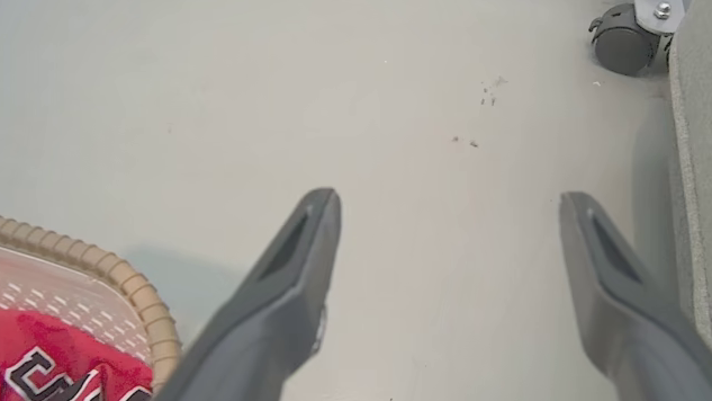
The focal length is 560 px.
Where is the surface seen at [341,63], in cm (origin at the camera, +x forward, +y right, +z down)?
(49.3, -1.3, -12.2)

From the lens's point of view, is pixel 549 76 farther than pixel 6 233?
Yes

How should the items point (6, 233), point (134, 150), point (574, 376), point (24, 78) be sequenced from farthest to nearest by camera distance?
point (24, 78) → point (134, 150) → point (574, 376) → point (6, 233)

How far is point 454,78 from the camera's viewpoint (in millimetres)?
477

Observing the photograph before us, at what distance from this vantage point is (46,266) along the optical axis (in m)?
0.250

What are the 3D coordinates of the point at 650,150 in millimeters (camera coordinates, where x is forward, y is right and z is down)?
(423, 240, -40)

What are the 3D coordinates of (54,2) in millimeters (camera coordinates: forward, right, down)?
(556, -290, -192)

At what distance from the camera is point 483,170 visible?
16.73 inches

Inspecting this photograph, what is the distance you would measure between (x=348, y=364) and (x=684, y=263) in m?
0.209

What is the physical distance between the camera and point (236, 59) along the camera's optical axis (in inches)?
19.80

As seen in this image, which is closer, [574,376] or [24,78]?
[574,376]

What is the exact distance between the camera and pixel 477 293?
1.228 ft

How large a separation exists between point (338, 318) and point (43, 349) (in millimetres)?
162

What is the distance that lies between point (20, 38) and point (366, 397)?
452 millimetres

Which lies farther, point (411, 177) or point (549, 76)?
point (549, 76)

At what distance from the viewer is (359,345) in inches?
14.32

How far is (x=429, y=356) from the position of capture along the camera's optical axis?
0.356 meters

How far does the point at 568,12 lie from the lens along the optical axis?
1.685ft

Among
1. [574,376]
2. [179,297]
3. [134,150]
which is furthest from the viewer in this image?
[134,150]

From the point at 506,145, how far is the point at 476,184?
4.6 cm

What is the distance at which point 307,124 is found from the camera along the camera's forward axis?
1.506 feet

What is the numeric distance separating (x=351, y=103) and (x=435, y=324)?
20.1cm

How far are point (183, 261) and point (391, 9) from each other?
0.301m
